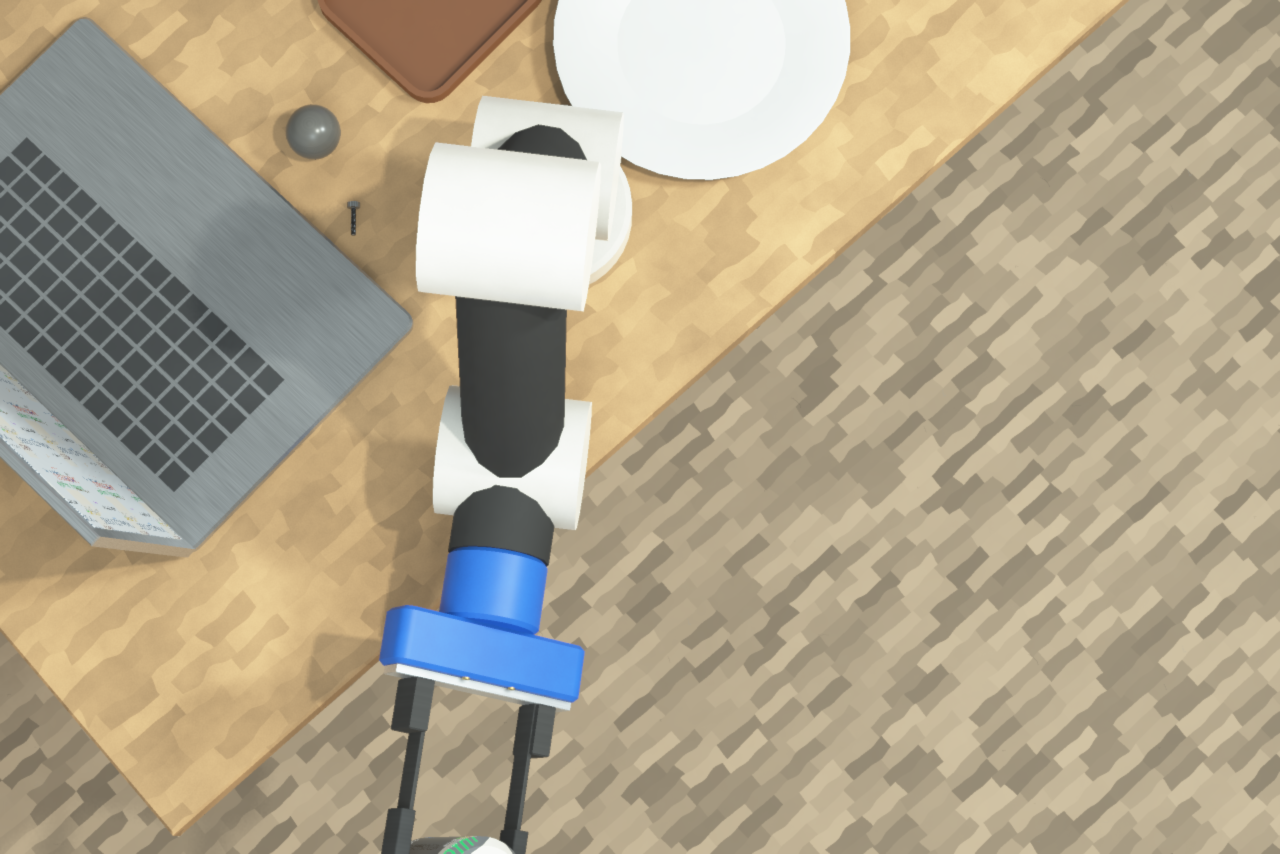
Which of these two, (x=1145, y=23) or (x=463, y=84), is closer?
(x=463, y=84)

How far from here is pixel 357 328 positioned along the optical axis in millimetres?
1629

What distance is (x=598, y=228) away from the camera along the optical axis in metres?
1.514

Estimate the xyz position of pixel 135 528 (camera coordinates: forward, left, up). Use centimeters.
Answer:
(149.7, 33.2, -6.7)

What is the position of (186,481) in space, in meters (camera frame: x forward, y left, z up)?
(1.609, 0.320, -0.038)

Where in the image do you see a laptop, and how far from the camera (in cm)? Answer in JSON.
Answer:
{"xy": [159, 306], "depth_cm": 163.1}

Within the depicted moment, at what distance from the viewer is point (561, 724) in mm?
2448

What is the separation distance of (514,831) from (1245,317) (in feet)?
4.436

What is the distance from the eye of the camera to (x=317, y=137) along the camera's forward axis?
5.344 ft

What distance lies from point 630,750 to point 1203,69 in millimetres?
1003

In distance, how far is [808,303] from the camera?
2532mm

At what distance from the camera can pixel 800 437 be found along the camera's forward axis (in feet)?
8.218

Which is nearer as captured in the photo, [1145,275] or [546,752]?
[546,752]

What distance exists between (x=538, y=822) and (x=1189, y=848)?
69.4 cm

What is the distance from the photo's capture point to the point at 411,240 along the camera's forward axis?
65.08 inches

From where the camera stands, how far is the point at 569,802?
2433mm

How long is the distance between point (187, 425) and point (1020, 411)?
3.812ft

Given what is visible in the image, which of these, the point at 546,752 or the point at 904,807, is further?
the point at 904,807
